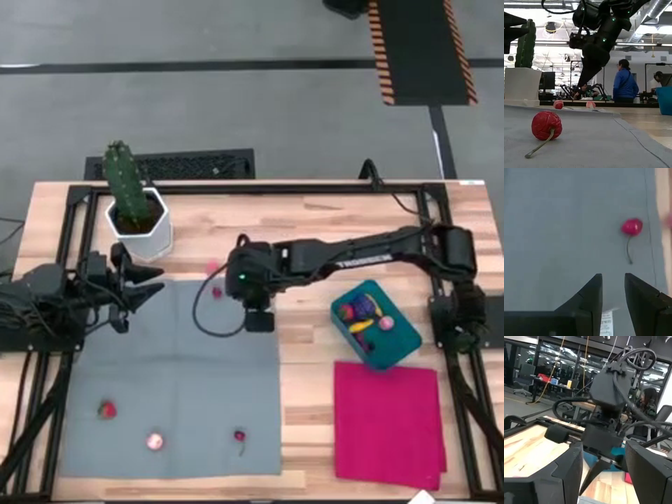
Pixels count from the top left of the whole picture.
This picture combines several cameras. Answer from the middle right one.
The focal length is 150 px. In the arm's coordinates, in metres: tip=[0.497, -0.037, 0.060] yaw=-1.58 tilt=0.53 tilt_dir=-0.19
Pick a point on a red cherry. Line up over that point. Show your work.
Red cherry: at (631, 227)
Where the gripper would land: (602, 278)
Gap right in the image ≈ 0.031 m
Gap up in the image ≈ 0.057 m
Image right, in the arm's axes = (cos(yaw), sin(yaw)) = (cos(-1.58), sin(-1.58)) = (-0.009, -1.000)
Image up, in the arm's axes = (-sin(yaw), cos(yaw)) = (1.000, -0.009)
Move = gap right × image right + gap up × image up = 0.031 × (-0.009, -1.000) + 0.057 × (1.000, -0.009) = (0.057, -0.032) m
Target = tip + move = (0.497, -0.037) + (0.057, -0.032) = (0.554, -0.069) m
Distance to move = √(0.057² + (-0.032)²) = 0.065 m
Lined up before the move (within 0.02 m)? 0.065 ≥ 0.02, so no
